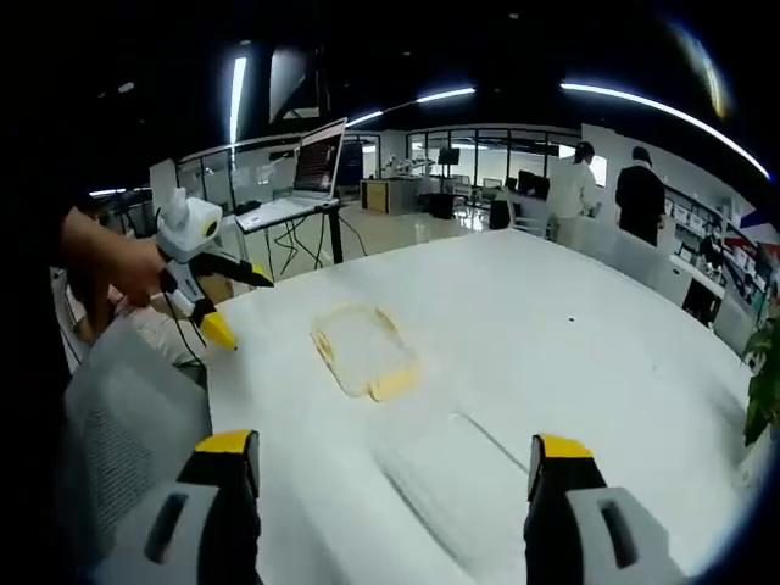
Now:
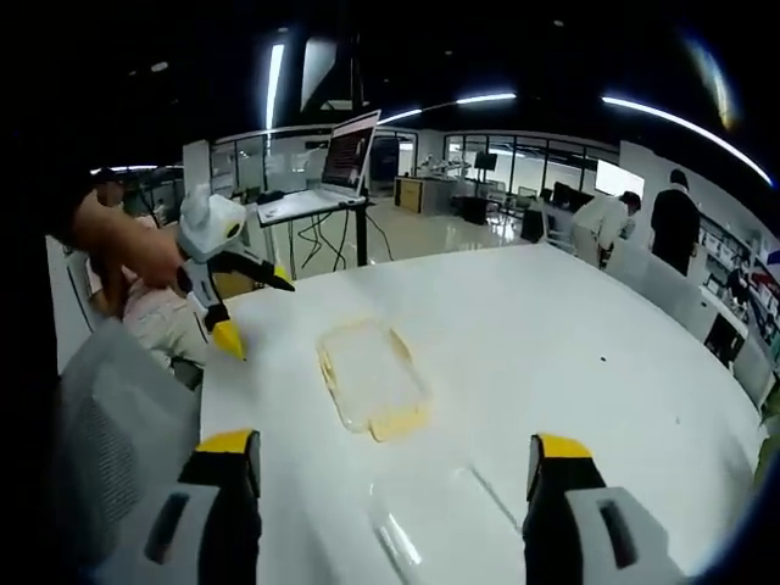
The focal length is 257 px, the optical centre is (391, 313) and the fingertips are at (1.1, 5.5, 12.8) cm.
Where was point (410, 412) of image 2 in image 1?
[403, 375]
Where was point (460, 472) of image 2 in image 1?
[454, 417]
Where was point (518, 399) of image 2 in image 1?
[500, 357]
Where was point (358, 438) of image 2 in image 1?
[358, 401]
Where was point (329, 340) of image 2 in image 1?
[322, 323]
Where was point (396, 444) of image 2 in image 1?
[394, 401]
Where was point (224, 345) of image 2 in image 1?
[216, 336]
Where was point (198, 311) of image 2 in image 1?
[185, 308]
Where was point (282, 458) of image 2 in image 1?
[290, 428]
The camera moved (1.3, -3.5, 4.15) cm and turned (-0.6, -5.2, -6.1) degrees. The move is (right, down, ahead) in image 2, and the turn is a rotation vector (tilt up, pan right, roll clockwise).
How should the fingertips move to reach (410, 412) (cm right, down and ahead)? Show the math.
Match in image 1: (403, 375)
Lens distortion: too large to triangulate
Depth ~ 26.8 cm
Right of the camera ~ 2.2 cm
Down from the camera ~ 10.9 cm
From the fingertips = (right, down, depth) - fingertips = (2.2, 10.9, 26.8) - (1.1, 5.5, 12.8) = (1.1, 5.4, 14.0) cm
Would the fingertips close on that exact spot? no
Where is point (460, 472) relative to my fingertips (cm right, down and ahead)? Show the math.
Match in image 1: (454, 417)
Lens distortion: too large to triangulate
Depth ~ 20.6 cm
Right of the camera ~ 6.6 cm
Down from the camera ~ 15.2 cm
From the fingertips = (right, down, depth) - fingertips = (6.6, 15.2, 20.6) - (1.1, 5.5, 12.8) = (5.5, 9.7, 7.8) cm
Would the fingertips close on that exact spot? no
